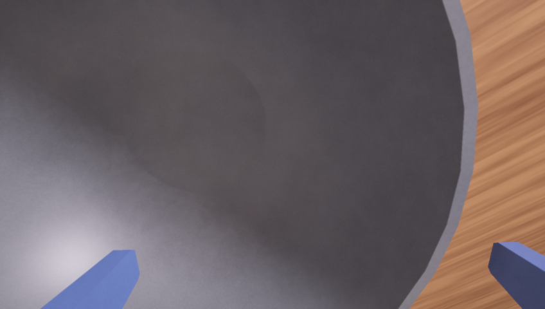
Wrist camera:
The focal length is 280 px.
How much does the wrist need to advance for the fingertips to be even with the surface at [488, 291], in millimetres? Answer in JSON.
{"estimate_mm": 67}
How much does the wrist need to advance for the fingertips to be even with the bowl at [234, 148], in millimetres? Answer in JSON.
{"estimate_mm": 61}
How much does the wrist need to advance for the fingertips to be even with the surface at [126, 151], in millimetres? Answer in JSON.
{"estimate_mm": 62}
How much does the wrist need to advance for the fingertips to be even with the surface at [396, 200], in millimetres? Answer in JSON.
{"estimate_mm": 12}
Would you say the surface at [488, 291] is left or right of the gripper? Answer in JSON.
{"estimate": "right"}
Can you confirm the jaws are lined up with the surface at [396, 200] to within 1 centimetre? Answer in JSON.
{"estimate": false}
